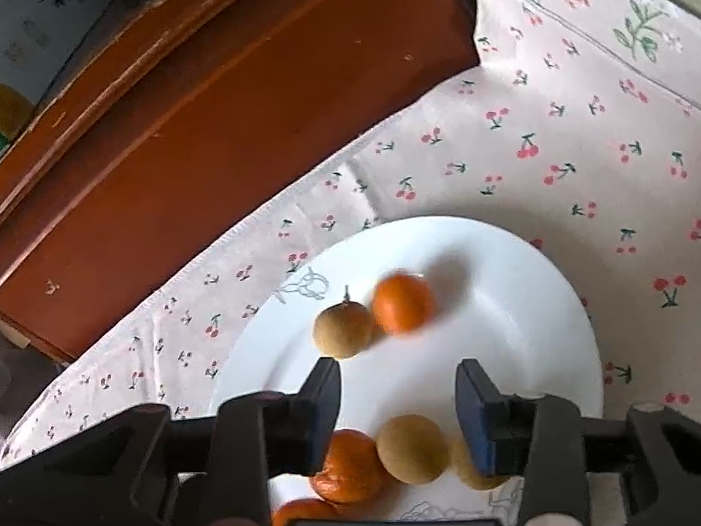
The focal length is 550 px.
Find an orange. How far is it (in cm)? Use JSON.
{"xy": [401, 298], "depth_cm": 25.0}
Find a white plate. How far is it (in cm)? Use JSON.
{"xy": [507, 311], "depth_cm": 23.4}
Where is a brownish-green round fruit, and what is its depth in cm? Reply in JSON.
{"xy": [410, 443], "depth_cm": 20.0}
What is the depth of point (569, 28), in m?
0.244
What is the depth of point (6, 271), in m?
0.335
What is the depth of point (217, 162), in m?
0.348
